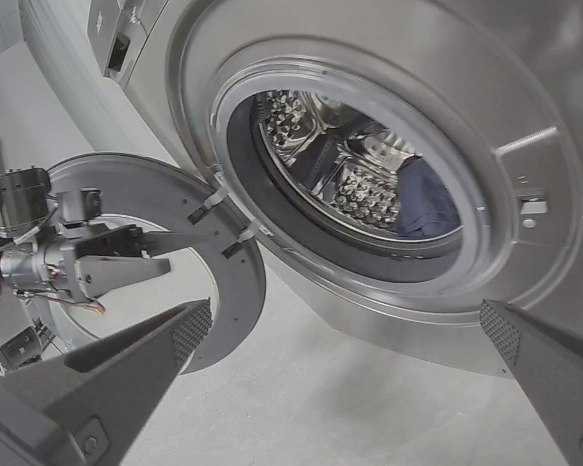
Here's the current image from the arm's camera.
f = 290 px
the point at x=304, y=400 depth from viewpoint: 68.5 centimetres
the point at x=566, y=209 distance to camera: 13.8 centimetres
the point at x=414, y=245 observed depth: 38.8 centimetres
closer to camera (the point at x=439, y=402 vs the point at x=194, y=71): the point at x=194, y=71
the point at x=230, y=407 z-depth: 79.2 centimetres
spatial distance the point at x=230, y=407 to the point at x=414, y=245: 71.1 centimetres
